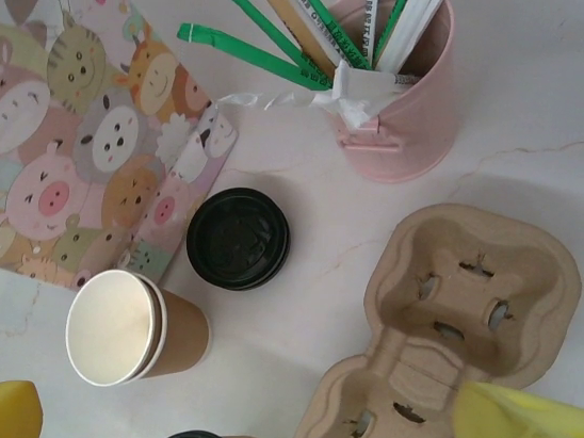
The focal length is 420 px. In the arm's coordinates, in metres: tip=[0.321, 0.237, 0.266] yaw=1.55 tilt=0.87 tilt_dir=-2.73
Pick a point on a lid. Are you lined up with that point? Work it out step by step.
Lid: pixel (239, 231)
Going straight down, the gripper lands at: (386, 390)
Gap right in the picture: about -0.119 m
Gap up in the picture: about 0.137 m
Picture right, in the arm's axes = (cos(yaw), sin(yaw)) = (cos(1.55), sin(1.55)) = (0.021, 1.000)
Picture up, in the arm's axes = (-sin(yaw), cos(yaw)) = (-1.000, 0.021)
Move = gap right * picture right + gap up * picture up = -0.119 * (0.021, 1.000) + 0.137 * (-1.000, 0.021) = (-0.139, -0.116) m
Target = tip + move = (0.321, 0.237) + (-0.139, -0.116) = (0.182, 0.121) m
Distance to move = sqrt((-0.139)^2 + (-0.116)^2) = 0.181 m
Lined up (within 0.02 m)? 0.181 >= 0.02, so no
